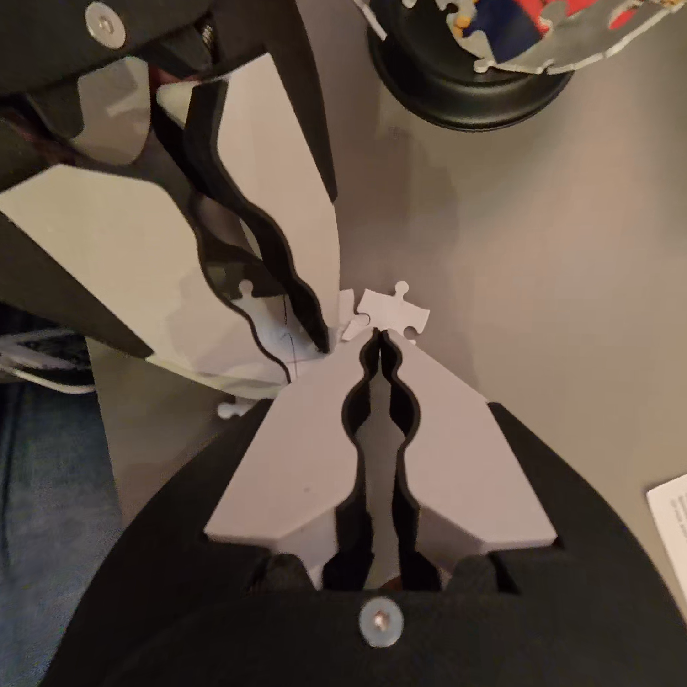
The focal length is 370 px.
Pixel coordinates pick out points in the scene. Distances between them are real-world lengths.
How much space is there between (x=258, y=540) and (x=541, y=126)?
0.607 ft

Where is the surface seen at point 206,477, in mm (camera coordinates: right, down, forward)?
(-27, 28, 76)

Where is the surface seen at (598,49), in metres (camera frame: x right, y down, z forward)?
(0.072, -0.081, 0.102)

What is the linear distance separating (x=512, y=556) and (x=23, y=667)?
11.29 inches

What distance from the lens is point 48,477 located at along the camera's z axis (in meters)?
0.21

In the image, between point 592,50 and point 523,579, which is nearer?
point 523,579

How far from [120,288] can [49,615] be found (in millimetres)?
228

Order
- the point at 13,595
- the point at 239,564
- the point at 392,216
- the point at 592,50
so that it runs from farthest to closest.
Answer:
the point at 13,595 > the point at 392,216 > the point at 592,50 > the point at 239,564

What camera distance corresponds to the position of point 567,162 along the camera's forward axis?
0.15 meters

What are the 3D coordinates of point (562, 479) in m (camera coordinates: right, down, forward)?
(0.045, 0.028, 0.069)

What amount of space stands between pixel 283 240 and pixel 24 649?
26.4cm

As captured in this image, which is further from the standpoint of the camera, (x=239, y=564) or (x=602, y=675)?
(x=239, y=564)

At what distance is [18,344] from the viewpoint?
8.32 inches

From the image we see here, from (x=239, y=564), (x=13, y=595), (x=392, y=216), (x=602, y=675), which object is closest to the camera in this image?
(x=602, y=675)

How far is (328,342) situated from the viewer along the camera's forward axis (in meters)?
0.14

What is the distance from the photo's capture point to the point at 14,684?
20.6cm

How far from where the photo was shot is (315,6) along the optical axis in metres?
0.17

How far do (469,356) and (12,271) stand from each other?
0.455 feet

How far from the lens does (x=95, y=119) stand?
0.09 m

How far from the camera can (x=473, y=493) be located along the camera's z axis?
0.07 meters

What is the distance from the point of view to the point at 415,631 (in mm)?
45

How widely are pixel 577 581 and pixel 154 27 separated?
4.84 inches
